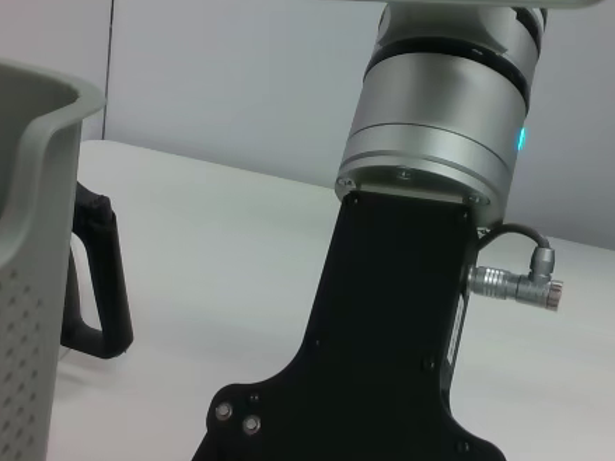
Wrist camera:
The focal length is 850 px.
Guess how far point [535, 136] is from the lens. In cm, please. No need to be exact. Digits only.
84
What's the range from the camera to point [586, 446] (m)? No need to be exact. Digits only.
0.51
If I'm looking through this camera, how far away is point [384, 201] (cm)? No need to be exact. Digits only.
27
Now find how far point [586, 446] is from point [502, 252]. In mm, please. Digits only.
294
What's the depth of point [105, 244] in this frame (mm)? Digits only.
451
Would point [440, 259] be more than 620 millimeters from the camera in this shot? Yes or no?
No
